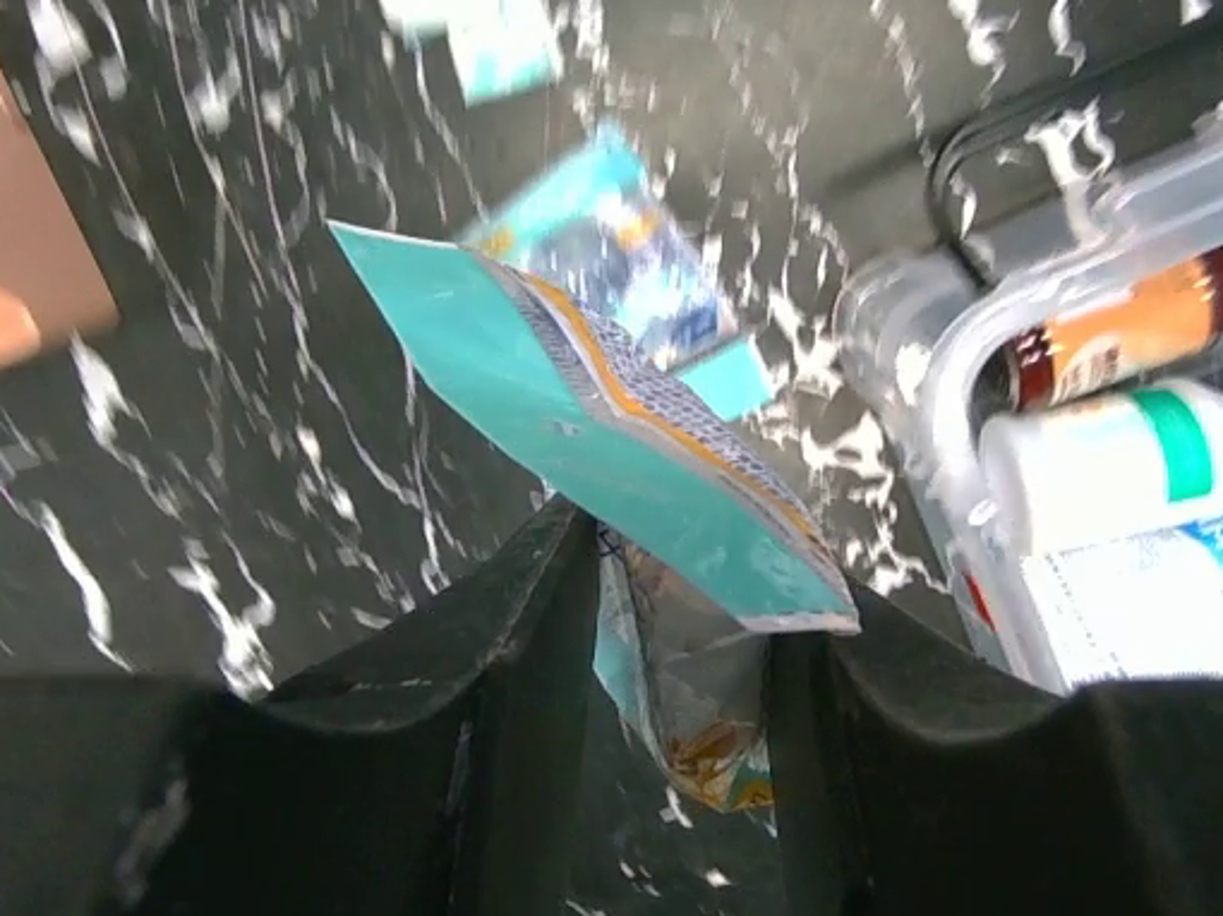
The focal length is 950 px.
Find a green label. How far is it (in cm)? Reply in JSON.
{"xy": [1185, 444], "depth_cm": 27.6}
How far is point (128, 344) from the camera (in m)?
0.30
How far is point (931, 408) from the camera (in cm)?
19.0
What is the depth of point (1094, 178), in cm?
30.2
